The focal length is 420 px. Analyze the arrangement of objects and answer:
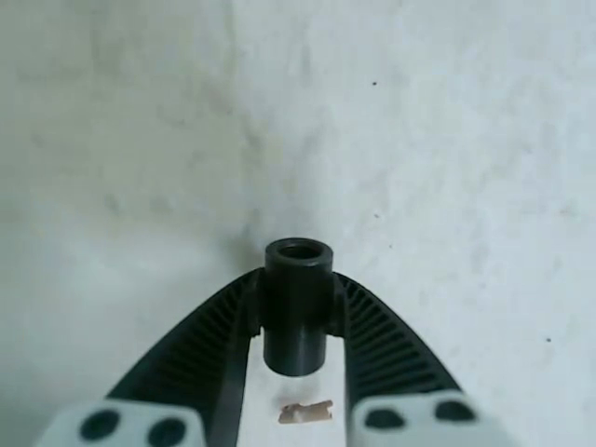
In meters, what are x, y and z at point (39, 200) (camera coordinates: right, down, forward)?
(-0.082, -0.007, 0.130)

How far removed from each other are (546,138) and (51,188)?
0.503 ft

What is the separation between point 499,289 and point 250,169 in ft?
0.31

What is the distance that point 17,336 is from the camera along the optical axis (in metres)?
0.14

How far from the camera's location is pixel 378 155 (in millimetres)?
130

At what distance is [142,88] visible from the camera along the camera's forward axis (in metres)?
0.12

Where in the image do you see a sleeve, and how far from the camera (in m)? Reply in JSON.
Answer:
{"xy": [298, 312], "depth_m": 0.116}

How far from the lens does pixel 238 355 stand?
100mm

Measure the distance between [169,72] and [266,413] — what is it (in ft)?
0.39

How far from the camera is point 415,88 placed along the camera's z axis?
0.12m

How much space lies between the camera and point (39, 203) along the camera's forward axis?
13.0cm

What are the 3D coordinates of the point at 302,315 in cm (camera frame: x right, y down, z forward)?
(-0.1, 2.5, 11.6)

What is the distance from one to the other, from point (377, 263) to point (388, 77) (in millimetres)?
58

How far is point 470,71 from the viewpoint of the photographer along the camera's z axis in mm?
125

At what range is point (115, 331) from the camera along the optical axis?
142 mm
